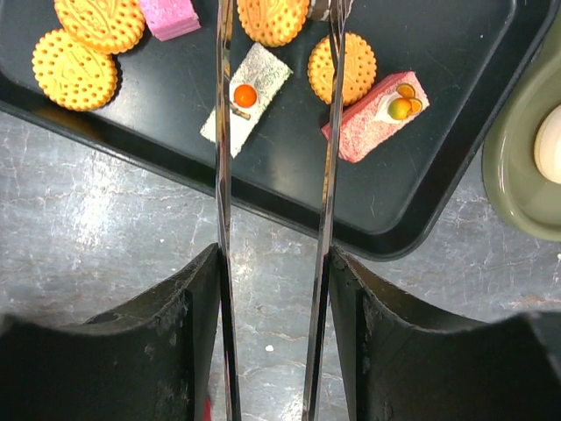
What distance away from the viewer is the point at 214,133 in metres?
0.21

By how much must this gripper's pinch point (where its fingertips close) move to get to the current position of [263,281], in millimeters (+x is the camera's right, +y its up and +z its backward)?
(-11, -41, -138)

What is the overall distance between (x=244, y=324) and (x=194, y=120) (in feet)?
0.57

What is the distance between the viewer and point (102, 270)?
0.27 m

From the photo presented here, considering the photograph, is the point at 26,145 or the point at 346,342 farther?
the point at 26,145

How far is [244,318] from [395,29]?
255mm

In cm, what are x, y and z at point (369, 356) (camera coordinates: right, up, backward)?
(2.2, -3.5, -8.3)

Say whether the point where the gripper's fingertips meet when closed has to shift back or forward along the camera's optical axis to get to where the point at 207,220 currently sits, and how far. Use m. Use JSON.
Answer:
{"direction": "forward", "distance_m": 0.116}

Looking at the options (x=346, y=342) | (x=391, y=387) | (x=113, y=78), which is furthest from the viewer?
(x=113, y=78)

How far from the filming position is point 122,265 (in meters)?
0.27

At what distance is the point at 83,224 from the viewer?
9.96 inches

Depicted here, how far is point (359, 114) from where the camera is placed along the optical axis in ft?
0.74

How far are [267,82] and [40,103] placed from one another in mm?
145

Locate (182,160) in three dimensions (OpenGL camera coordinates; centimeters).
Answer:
(-6.8, 3.7, -24.3)

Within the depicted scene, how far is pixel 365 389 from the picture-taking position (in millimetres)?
87

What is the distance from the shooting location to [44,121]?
208 millimetres

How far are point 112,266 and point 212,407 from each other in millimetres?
164

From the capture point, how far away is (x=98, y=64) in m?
0.21

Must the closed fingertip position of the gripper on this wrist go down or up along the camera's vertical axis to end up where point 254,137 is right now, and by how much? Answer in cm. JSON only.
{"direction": "up", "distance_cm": 7.2}

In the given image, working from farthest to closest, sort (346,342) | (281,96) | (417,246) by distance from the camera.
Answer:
1. (417,246)
2. (281,96)
3. (346,342)

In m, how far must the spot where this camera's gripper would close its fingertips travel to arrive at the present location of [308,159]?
0.13

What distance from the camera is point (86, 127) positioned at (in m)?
0.22

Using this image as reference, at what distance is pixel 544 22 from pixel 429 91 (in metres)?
0.08

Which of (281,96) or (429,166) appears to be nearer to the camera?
(281,96)

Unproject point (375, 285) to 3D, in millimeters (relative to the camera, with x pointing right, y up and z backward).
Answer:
(28, -21, -98)

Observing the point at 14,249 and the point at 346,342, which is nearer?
the point at 346,342

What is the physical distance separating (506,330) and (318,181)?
0.23 meters
